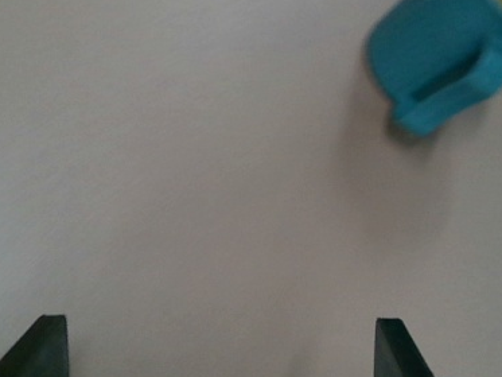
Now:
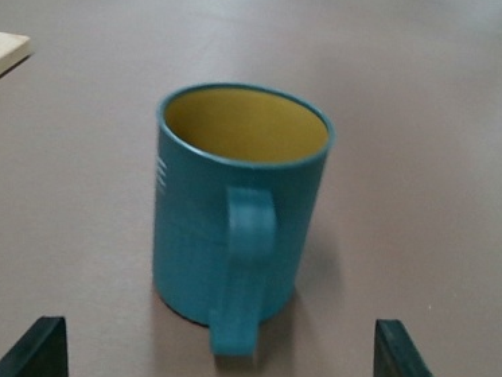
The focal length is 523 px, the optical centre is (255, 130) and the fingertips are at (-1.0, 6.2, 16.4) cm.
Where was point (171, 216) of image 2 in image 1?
[428, 17]
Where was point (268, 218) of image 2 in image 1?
out of view
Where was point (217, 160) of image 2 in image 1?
[499, 14]
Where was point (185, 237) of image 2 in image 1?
[428, 39]
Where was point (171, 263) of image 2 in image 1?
[400, 47]
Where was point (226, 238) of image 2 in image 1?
[466, 66]
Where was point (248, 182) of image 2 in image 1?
out of view
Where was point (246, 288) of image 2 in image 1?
[457, 102]
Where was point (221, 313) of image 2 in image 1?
[426, 104]
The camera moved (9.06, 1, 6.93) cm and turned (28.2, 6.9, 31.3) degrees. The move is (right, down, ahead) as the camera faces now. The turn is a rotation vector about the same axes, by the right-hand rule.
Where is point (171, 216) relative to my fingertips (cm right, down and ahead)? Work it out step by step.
Match in image 1: (428, 17)
Lens distortion: small
Corrected for the turn = (428, 17) rotated by (-28.2, -6.9, -31.3) degrees = (348, 212)
Parallax in x = 348 - 171 = 177 px
Pixels from centre = 348 - 255 = 93 px
Depth = (focal length × move right - pixels from centre × move ahead) / parallax = (523 × 9.06 - 93 × 6.93) / 177 = (4738.38 - 644.49) / 177 = 4093.89 / 177 = 23.1 cm
Right of the camera = (x - centre x) × depth / focal length = (171 - 255) × 23.1 / 523 = -3.7 cm
Down from the camera = (y - centre y) × depth / focal length = (216 - 130) × 23.1 / 523 = 3.8 cm
Offset = (right, down, depth) - fingertips = (-3.7, 3.8, 23.1) - (-1.0, 6.2, 16.4) = (-2.7, -2.4, 6.7) cm
Would closing now pinch that exact spot? no
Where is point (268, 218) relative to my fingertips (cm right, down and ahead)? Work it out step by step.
Match in image 1: out of view, so can't triangulate
Estimated depth ≈ 19.7 cm
Right of the camera = (x - centre x) × depth / focal length = (268 - 255) × 19.7 / 523 = 0.5 cm
Down from the camera = (y - centre y) × depth / focal length = (218 - 130) × 19.7 / 523 = 3.3 cm
Offset = (right, down, depth) - fingertips = (0.5, 3.3, 19.7) - (-1.0, 6.2, 16.4) = (1.5, -2.9, 3.3) cm
Would closing now pinch that exact spot? no
